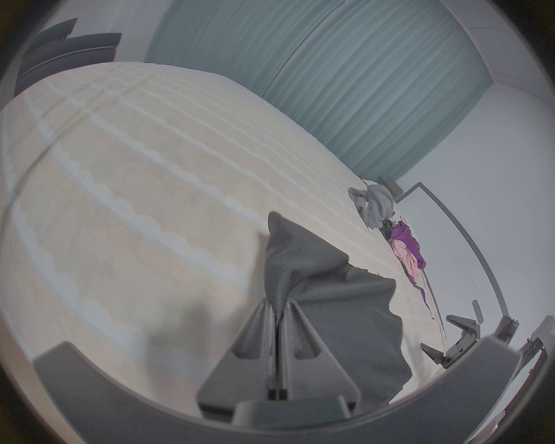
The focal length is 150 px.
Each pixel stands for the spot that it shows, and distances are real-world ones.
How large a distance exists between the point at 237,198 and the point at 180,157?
0.299 ft

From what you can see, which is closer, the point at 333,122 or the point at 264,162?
the point at 264,162

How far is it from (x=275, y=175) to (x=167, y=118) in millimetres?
220

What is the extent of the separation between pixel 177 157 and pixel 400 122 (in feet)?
6.140

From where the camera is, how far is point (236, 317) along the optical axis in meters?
0.104

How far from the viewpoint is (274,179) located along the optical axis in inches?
10.47

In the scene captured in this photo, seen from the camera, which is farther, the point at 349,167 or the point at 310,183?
the point at 349,167

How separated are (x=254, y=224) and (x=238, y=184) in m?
0.064

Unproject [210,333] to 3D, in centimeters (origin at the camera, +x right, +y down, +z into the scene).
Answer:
(-4.7, 7.8, 8.6)

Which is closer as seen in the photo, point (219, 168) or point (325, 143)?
point (219, 168)

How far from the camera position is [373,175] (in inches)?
60.57

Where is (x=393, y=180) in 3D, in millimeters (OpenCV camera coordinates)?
(1384, -495, 1506)

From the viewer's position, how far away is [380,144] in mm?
1295

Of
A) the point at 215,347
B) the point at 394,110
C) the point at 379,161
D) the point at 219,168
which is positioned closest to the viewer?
the point at 215,347

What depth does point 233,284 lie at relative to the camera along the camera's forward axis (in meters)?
0.119

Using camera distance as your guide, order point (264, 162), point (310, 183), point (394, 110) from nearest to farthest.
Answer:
point (264, 162), point (310, 183), point (394, 110)

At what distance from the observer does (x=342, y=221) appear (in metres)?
0.348

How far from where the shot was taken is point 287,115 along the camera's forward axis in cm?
128.5

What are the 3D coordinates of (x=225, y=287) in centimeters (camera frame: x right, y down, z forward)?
(-4.2, 5.3, 11.4)

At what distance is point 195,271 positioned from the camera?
0.350 feet

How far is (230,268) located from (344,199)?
44.2 cm

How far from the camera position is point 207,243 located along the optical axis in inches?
5.01

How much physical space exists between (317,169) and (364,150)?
1.303m
